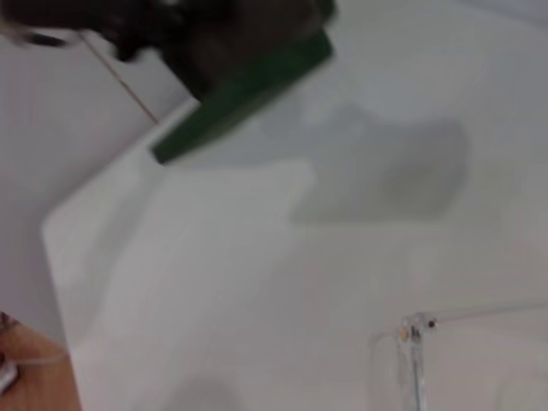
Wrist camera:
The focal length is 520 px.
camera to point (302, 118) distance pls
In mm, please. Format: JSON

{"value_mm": 640}

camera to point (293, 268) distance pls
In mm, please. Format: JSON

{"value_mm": 487}

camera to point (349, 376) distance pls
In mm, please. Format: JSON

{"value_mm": 393}

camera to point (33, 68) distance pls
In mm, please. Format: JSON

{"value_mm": 683}

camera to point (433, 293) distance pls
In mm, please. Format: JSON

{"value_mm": 410}

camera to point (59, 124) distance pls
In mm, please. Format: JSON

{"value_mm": 733}

